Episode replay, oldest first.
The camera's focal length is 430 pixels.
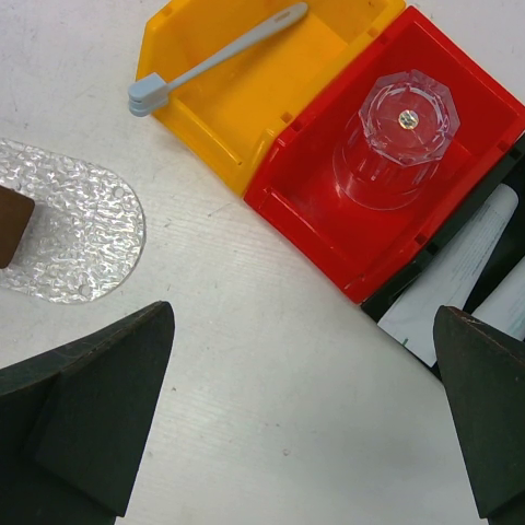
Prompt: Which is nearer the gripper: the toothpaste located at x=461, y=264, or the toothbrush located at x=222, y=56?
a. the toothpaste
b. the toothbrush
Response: a

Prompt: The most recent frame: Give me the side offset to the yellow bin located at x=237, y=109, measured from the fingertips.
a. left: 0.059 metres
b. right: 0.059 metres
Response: a

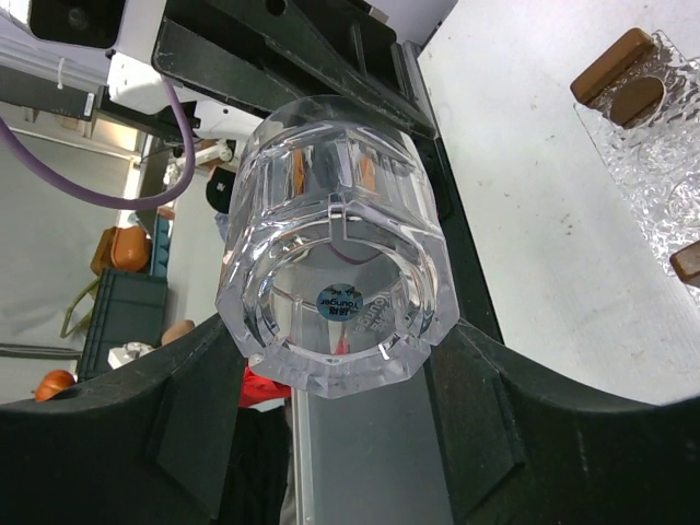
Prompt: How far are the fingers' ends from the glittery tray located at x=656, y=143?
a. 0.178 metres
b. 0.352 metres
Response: b

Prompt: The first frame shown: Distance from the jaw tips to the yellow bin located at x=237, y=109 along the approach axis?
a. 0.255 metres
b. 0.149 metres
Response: a

